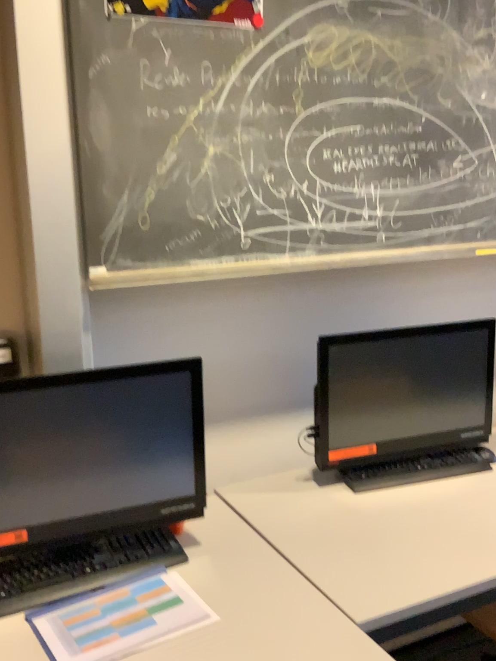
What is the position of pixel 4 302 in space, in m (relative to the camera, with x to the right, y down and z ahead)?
(-0.66, -0.07, 1.85)

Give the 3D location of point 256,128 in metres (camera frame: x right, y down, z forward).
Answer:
(0.02, -0.54, 1.84)

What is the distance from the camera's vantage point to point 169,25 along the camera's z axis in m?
1.69

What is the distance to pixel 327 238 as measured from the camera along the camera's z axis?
1998 mm

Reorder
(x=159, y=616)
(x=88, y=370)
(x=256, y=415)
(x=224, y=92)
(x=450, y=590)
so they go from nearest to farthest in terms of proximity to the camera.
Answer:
1. (x=159, y=616)
2. (x=450, y=590)
3. (x=88, y=370)
4. (x=224, y=92)
5. (x=256, y=415)

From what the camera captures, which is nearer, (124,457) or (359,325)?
(124,457)

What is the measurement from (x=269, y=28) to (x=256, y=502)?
50.2 inches

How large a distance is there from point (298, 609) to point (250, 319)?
0.98 m

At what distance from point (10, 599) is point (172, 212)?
97cm

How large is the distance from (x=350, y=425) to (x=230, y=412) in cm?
42

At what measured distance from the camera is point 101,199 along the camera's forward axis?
1.68m

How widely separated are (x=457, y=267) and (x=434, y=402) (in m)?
0.64

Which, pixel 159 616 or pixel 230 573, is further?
pixel 230 573

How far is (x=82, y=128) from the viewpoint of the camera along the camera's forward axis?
165cm

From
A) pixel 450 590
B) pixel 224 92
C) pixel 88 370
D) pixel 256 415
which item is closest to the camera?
pixel 450 590

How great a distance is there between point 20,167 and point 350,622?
1.25 meters

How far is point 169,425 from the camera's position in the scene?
5.27 feet

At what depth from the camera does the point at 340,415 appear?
6.49ft

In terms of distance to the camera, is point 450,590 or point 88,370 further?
point 88,370

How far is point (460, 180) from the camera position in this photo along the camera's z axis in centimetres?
218

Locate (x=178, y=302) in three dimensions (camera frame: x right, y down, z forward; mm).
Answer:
(-208, -84, 2090)

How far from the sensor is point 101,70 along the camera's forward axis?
5.36ft

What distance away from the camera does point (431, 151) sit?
2.11m
